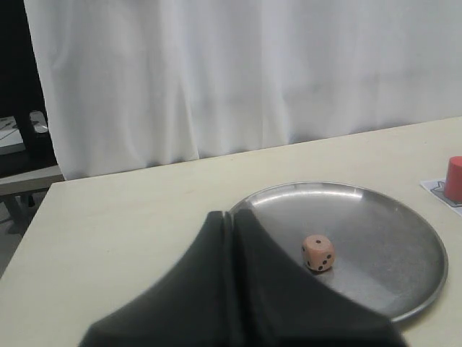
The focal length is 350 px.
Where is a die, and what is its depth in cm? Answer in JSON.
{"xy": [317, 253], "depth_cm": 37.6}
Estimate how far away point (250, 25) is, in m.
0.611
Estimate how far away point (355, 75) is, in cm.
69.6
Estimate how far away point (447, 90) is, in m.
0.747
